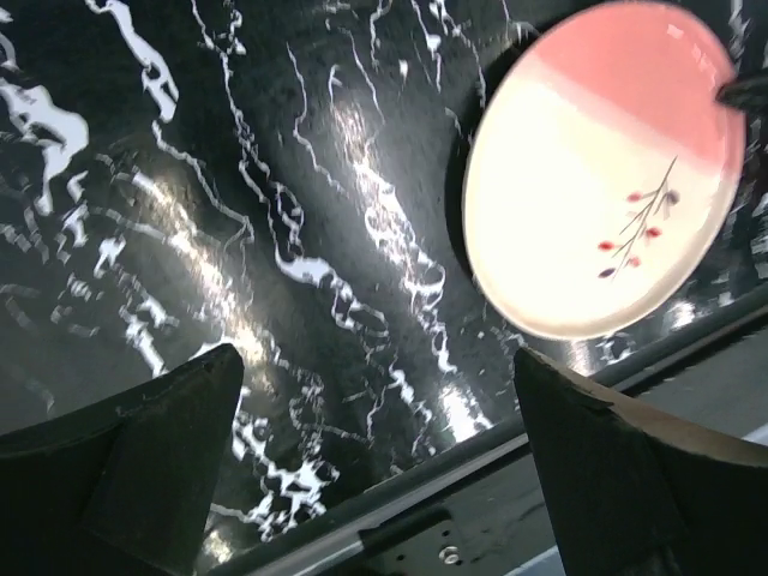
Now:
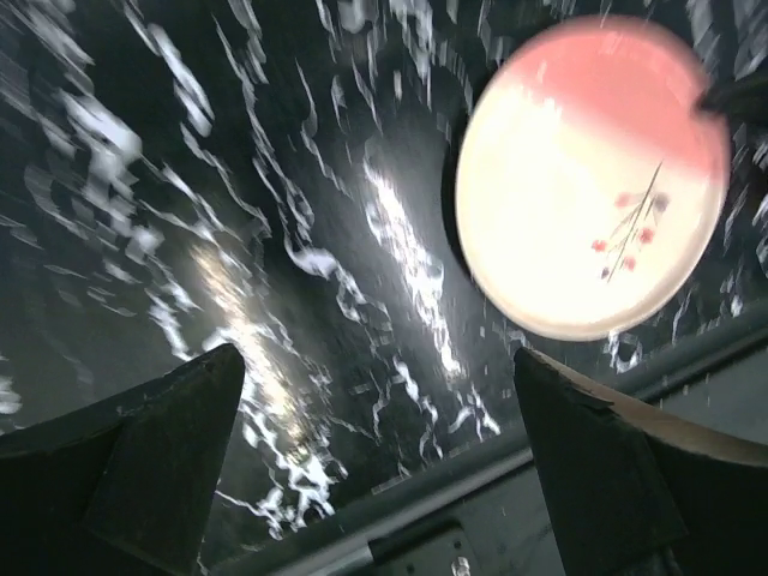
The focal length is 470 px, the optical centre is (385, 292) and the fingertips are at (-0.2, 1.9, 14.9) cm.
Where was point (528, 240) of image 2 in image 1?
[535, 241]
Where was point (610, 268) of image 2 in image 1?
[615, 267]
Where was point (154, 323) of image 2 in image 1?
[122, 340]
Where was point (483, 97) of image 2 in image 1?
[501, 80]
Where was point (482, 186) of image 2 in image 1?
[492, 183]
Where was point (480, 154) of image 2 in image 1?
[494, 149]
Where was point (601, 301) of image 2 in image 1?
[603, 300]
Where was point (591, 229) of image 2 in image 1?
[598, 229]
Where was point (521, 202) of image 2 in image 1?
[532, 200]
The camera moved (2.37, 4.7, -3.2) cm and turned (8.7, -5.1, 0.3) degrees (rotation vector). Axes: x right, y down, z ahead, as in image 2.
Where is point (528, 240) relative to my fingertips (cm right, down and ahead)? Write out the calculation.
In image 1: (535, 241)
Lens distortion: small
Without the rotation = (535, 241) rotated by (-8.7, 5.1, -0.3) degrees = (582, 311)
Shift in y = 311 - 240 = 71 px
Pixels from centre = 311 - 292 = 19 px
Depth = (focal length × move down - pixels from centre × move ahead) / shift = (470 × 4.7 - 19 × (-3.2)) / 71 = (2209 - (-60.8)) / 71 = 2269.8 / 71 = 32.0 cm
Right of the camera = (x - centre x) × depth / focal length = (528 - 385) × 32.0 / 470 = 9.7 cm
Down from the camera = (y - centre y) × depth / focal length = (240 - 292) × 32.0 / 470 = -3.5 cm
From the fingertips = (right, down, depth) - fingertips = (9.7, -3.5, 32.0) - (-0.2, 1.9, 14.9) = (9.9, -5.4, 17.1) cm
Between the fingers? no
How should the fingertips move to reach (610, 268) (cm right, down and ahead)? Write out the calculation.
In image 1: (615, 267)
Lens distortion: small
Without the rotation = (615, 267) rotated by (-8.7, 5.1, -0.3) degrees = (670, 338)
Shift in y = 338 - 268 = 70 px
Pixels from centre = 338 - 292 = 46 px
Depth = (focal length × move down - pixels from centre × move ahead) / shift = (470 × 4.7 - 46 × (-3.2)) / 70 = (2209 - (-147.2)) / 70 = 2356.2 / 70 = 33.7 cm
Right of the camera = (x - centre x) × depth / focal length = (610 - 385) × 33.7 / 470 = 16.1 cm
Down from the camera = (y - centre y) × depth / focal length = (268 - 292) × 33.7 / 470 = -1.7 cm
From the fingertips = (right, down, depth) - fingertips = (16.1, -1.7, 33.7) - (-0.2, 1.9, 14.9) = (16.3, -3.6, 18.8) cm
Between the fingers? no
